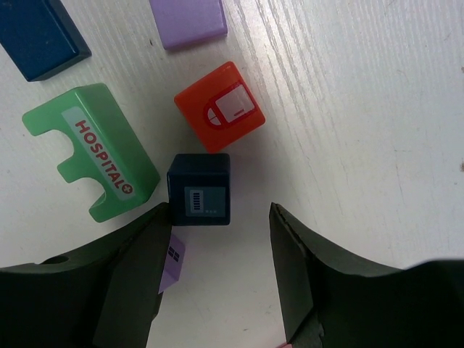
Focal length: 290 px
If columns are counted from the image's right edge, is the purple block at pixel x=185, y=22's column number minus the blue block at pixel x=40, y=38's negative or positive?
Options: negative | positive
negative

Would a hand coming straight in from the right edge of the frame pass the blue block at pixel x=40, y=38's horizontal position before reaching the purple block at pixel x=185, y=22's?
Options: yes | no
no

